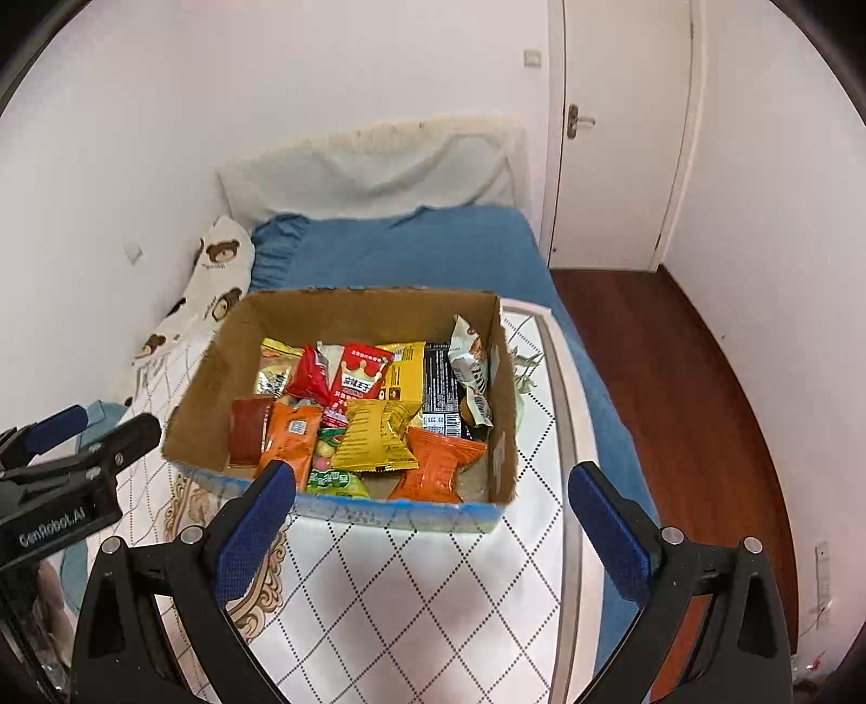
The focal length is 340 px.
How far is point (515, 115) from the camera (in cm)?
119.0
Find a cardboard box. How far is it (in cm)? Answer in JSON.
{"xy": [374, 316], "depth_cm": 41.6}
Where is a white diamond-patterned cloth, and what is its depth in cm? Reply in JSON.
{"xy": [374, 614], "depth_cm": 25.8}
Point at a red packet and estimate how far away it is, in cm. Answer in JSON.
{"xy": [359, 377], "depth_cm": 38.1}
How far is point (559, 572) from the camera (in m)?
0.271
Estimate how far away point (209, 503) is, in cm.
33.3
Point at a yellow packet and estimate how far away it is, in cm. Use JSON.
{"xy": [374, 445], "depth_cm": 30.5}
